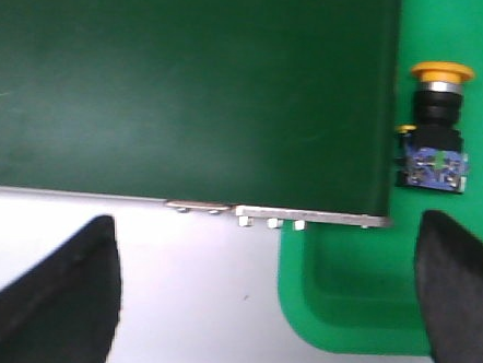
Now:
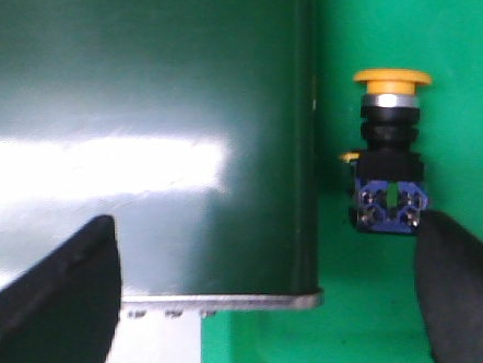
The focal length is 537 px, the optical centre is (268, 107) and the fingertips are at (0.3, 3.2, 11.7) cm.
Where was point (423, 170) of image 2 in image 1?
[463, 144]
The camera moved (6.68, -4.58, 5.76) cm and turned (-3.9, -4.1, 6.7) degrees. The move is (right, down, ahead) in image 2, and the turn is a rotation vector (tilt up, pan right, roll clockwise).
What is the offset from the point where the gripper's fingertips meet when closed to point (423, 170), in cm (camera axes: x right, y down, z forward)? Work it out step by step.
Same point in image 1: (463, 144)
Lens distortion: small
Corrected for the turn = (463, 144) rotated by (3.9, 4.1, -6.7) degrees = (508, 82)
Disparity in y = 82 - 170 = -88 px
Pixels from centre = 82 - 107 = -25 px
Depth = (focal length * move down - pixels from centre * move ahead) / disparity = (537 * (-4.58) - (-25) * 5.76) / (-88) = (-2459.46 - (-144)) / (-88) = -2315.46 / (-88) = 26.3 cm
Right of the camera = (x - centre x) * depth / focal length = (423 - 268) * 26.3 / 537 = 7.6 cm
Down from the camera = (y - centre y) * depth / focal length = (170 - 107) * 26.3 / 537 = 3.1 cm
Offset = (right, down, depth) - fingertips = (7.6, 3.1, 26.3) - (0.3, 3.2, 11.7) = (7.3, -0.1, 14.6) cm
Is that point where the fingertips would close? no
